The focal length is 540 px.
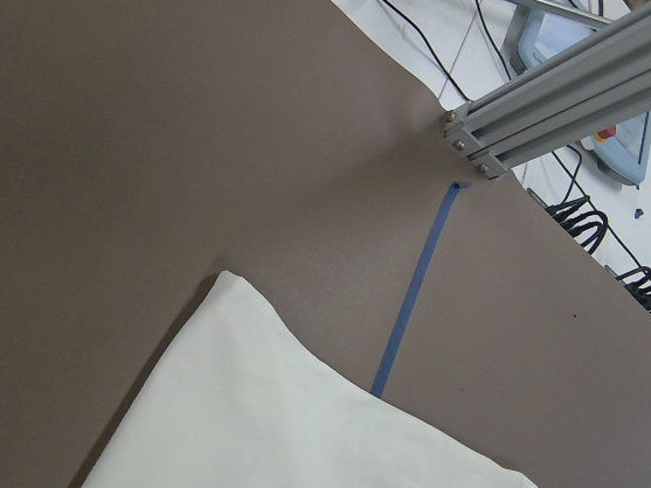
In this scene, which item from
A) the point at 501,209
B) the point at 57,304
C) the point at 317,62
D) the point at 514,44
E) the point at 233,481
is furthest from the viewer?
the point at 514,44

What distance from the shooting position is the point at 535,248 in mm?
514

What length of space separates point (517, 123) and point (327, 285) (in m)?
0.20

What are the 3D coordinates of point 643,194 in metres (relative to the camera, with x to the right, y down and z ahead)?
(0.519, -0.081, 0.875)

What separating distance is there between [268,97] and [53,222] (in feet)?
0.55

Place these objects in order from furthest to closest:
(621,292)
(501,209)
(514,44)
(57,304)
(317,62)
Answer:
(514,44) → (621,292) → (501,209) → (317,62) → (57,304)

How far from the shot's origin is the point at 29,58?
0.996ft

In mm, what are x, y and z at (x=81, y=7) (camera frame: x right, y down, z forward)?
(-145, -140, 327)

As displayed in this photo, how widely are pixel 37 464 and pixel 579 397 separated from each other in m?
0.44

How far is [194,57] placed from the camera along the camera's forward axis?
14.19 inches

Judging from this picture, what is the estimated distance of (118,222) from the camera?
1.013ft

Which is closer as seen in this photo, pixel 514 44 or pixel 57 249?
pixel 57 249

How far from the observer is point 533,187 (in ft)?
2.27

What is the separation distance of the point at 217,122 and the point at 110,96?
6.7cm

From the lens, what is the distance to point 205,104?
14.03 inches

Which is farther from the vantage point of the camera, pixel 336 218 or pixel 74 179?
pixel 336 218

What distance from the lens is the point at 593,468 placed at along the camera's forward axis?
0.48m

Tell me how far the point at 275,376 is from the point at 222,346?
0.130 ft

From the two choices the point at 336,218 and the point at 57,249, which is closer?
the point at 57,249

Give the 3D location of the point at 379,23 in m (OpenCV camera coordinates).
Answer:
(0.061, -0.251, 0.621)

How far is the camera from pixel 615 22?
1.179 feet

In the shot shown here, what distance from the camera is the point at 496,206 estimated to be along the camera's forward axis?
495 millimetres

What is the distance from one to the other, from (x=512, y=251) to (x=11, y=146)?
15.62 inches
